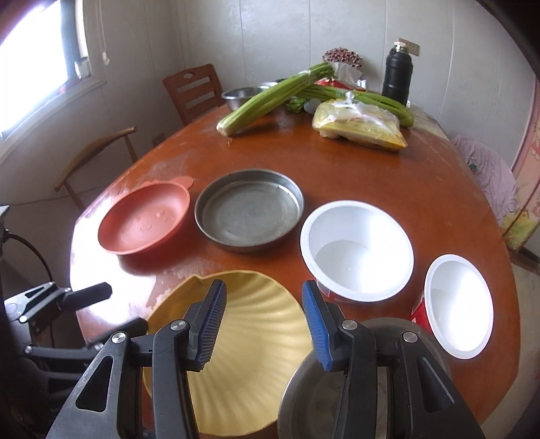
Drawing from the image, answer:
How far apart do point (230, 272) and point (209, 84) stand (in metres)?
1.312

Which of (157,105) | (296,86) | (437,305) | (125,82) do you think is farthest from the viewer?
(157,105)

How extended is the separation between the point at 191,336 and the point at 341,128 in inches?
17.04

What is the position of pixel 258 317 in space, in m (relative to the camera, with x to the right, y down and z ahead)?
(-0.008, 0.079, 0.179)

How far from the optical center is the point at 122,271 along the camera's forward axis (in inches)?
8.73

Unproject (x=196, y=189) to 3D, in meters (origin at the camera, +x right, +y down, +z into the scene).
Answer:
(-0.111, -0.066, 0.316)

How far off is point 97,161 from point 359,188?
112.7 cm

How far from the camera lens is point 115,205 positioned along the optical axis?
0.268 meters

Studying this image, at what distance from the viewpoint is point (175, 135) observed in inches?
18.99

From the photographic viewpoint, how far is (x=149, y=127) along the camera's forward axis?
1026mm

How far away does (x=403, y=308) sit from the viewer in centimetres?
17.6

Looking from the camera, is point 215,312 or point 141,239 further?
point 141,239

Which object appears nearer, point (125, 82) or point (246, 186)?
point (246, 186)

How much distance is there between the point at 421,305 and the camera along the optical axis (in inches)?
5.62

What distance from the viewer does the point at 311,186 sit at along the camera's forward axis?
306 millimetres

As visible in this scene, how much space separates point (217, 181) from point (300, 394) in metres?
0.271

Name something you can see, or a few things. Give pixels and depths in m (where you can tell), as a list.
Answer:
- black flask [397, 74]: 0.445 m
- flat steel pan [248, 209]: 0.277 m
- round brown table [371, 176]: 0.322 m
- smaller white bowl [457, 304]
- steel basin [241, 95]
- bagged yellow packet [361, 125]: 0.364 m

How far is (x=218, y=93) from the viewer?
3.683ft
